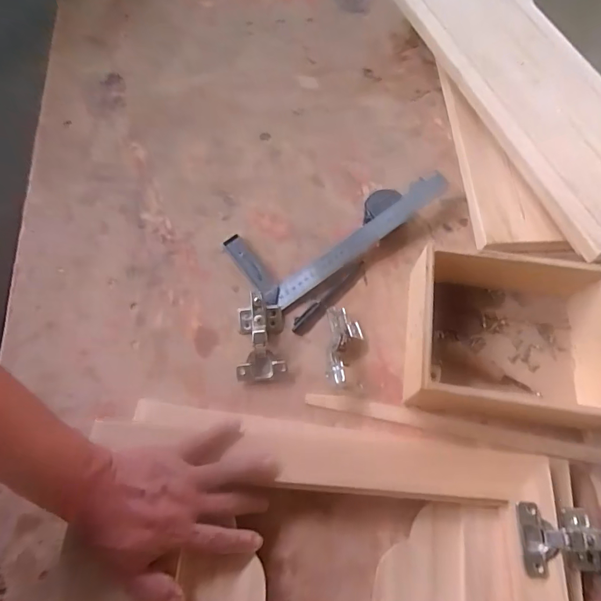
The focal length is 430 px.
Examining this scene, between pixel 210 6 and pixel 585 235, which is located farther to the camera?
pixel 210 6

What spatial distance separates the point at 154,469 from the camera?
0.408 meters

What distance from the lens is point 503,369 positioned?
50.0 centimetres

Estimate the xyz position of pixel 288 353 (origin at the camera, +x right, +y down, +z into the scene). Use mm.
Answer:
(-15, 66, 528)

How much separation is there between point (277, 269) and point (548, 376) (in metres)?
0.357

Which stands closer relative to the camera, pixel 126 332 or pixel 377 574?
pixel 377 574

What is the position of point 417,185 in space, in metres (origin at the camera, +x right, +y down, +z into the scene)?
(0.167, -0.164, 0.607)

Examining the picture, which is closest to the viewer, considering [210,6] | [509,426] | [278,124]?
[509,426]

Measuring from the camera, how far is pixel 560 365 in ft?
1.690

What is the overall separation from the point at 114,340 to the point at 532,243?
54.1 cm

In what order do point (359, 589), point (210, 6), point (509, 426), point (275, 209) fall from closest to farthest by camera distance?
point (359, 589), point (509, 426), point (275, 209), point (210, 6)

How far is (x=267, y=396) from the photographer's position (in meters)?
0.503

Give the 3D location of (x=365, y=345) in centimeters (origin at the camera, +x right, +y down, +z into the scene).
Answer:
(8.1, 5.7, 53.3)

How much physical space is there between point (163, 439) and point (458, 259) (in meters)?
0.382

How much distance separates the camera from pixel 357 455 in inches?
17.70

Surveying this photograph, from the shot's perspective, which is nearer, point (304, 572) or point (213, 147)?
point (304, 572)

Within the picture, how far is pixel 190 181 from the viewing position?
63.8 centimetres

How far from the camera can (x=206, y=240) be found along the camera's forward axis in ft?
1.916

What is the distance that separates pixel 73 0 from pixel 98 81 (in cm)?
18.8

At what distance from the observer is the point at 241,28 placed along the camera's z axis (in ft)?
2.499

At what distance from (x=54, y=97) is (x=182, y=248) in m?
0.379

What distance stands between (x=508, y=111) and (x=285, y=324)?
430 mm

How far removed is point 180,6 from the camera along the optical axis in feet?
2.607
